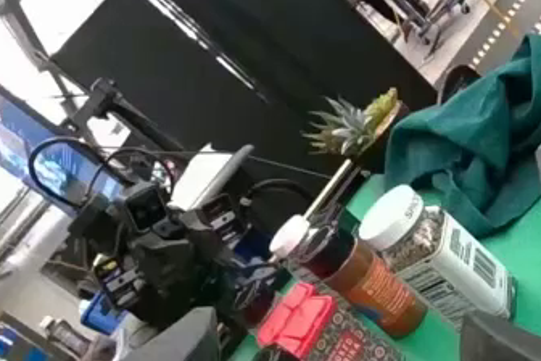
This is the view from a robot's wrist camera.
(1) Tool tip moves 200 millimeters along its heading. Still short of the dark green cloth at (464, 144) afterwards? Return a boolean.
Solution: true
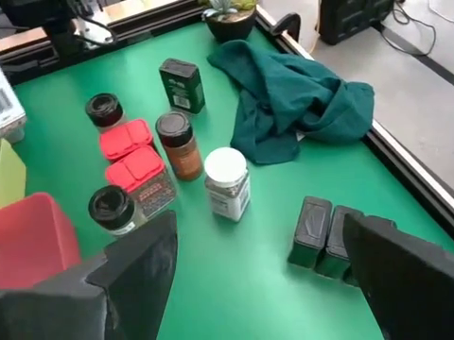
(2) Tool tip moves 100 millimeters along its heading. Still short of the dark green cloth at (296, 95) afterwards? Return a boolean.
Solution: true
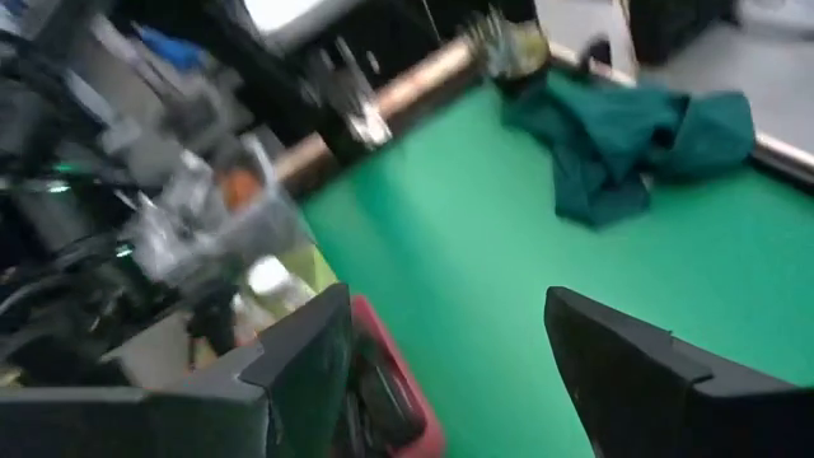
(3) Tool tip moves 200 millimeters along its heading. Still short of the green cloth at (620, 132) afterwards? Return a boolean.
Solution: true
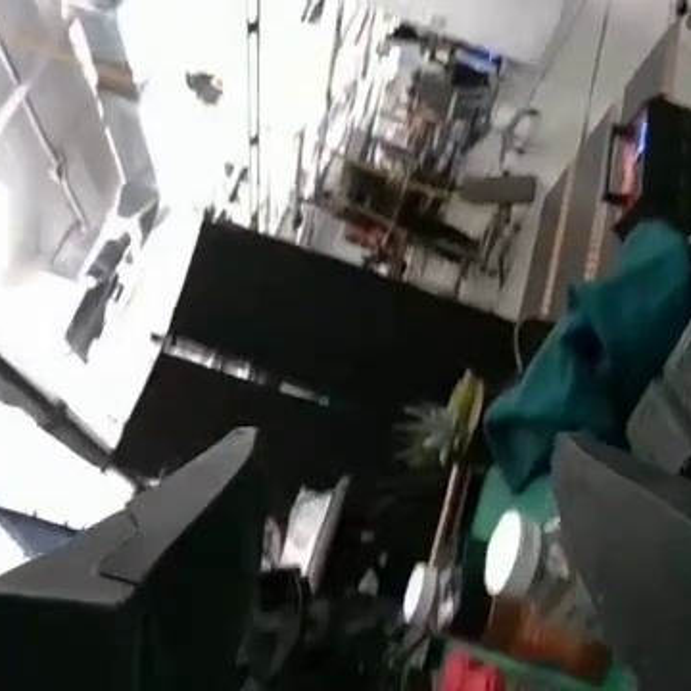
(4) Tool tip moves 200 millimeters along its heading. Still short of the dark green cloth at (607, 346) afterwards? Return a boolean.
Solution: true
